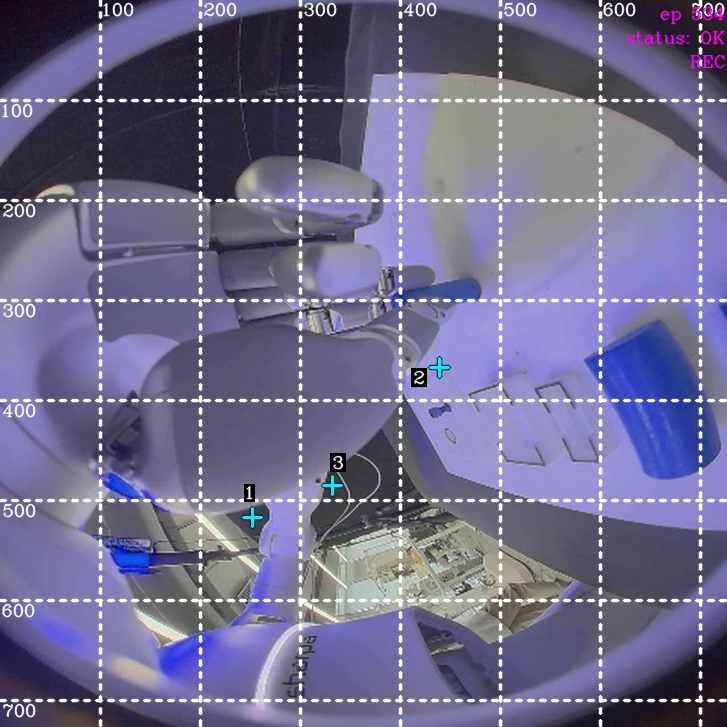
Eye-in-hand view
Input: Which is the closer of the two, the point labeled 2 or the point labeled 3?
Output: The point labeled 2, by the look of it.
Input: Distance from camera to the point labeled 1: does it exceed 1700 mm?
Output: No
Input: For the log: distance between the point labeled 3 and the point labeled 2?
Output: That's roughly 682 mm.
